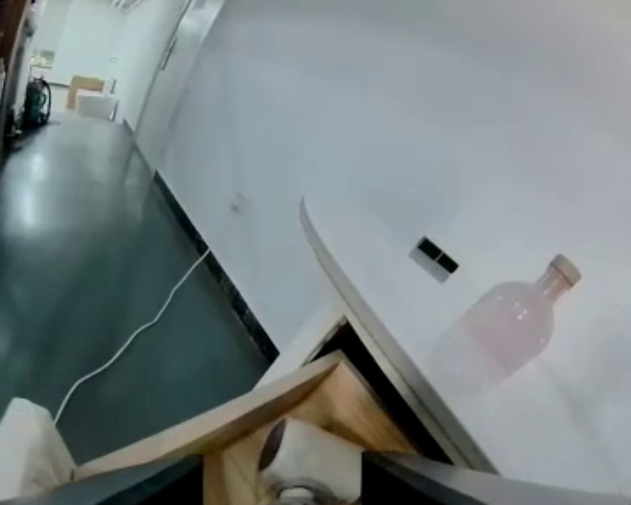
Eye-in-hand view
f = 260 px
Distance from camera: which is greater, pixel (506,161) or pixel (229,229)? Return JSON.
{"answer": "pixel (229,229)"}
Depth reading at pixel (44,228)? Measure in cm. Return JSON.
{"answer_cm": 98.6}
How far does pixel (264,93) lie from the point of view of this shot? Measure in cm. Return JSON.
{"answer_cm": 118.8}
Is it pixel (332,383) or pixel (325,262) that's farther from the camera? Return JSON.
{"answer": "pixel (332,383)"}
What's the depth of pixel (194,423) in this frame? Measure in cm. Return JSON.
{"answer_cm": 13.7}
